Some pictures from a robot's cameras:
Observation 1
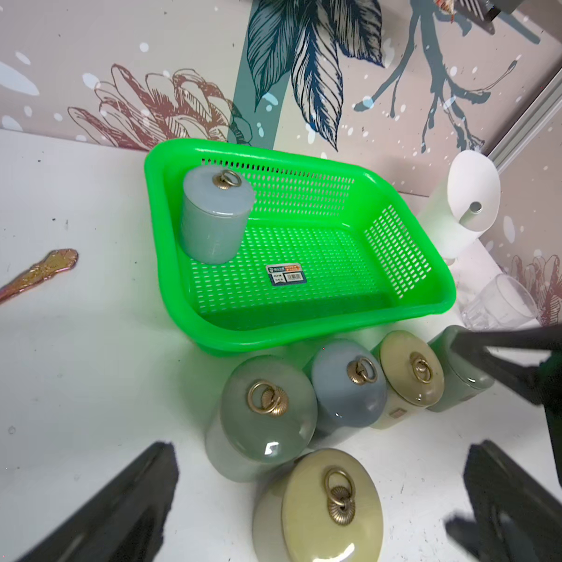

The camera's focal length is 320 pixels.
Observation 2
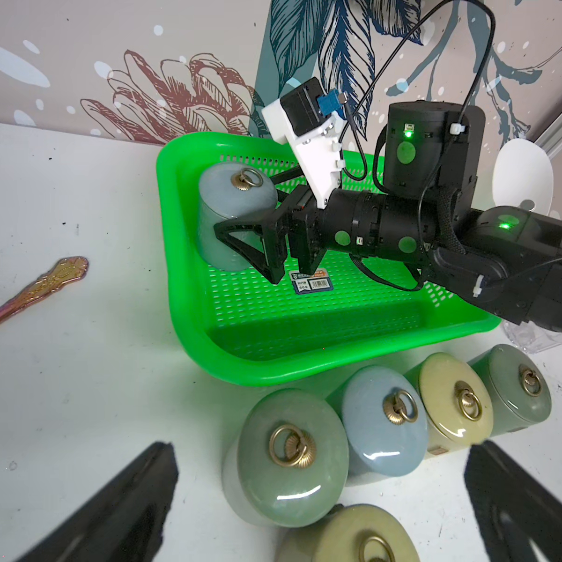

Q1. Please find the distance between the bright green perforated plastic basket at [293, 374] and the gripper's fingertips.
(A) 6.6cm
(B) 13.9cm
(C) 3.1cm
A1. (B)

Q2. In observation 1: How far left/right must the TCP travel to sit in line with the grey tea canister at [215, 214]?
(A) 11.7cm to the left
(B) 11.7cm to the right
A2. (A)

